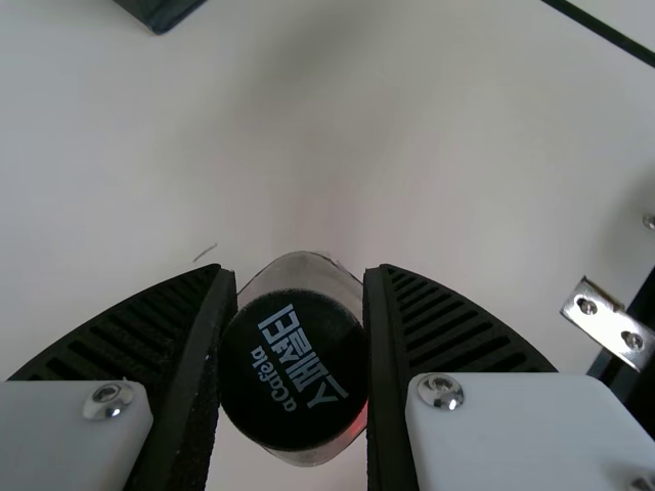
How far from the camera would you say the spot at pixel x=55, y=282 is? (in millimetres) Its depth is about 305 mm.
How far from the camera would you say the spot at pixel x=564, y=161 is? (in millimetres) Its depth is about 342 mm.
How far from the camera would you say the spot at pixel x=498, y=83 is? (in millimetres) Its depth is about 363 mm.
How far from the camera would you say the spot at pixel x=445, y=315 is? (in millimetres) Its depth is about 97 mm.
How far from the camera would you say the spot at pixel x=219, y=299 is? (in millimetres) Its depth is about 107 mm.
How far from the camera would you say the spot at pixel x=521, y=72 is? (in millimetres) Its depth is about 366 mm.
